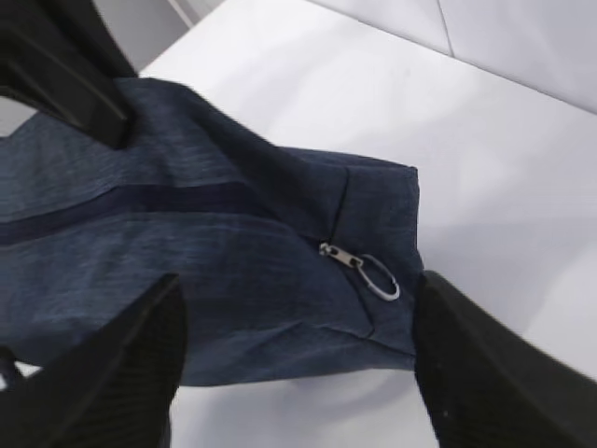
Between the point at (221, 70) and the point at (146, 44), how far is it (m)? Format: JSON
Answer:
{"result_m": 0.650}
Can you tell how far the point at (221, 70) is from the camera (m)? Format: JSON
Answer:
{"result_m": 0.676}
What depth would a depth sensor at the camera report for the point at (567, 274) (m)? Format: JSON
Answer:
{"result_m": 0.313}
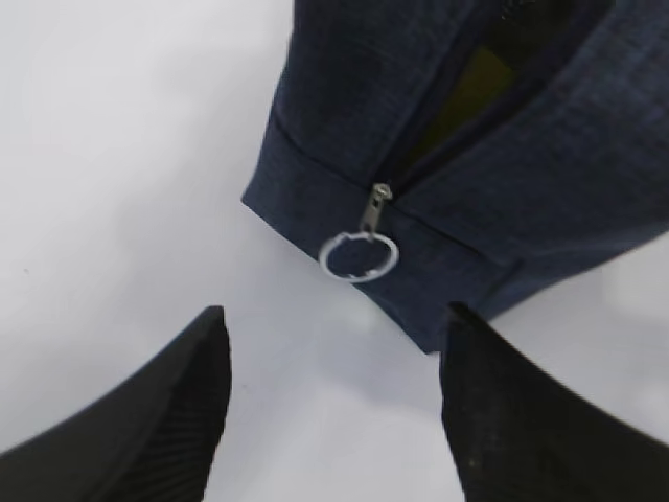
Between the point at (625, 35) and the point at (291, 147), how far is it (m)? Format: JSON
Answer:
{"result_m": 0.109}
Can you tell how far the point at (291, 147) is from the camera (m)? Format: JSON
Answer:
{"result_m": 0.183}
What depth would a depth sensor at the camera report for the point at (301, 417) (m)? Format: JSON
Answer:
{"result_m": 0.242}
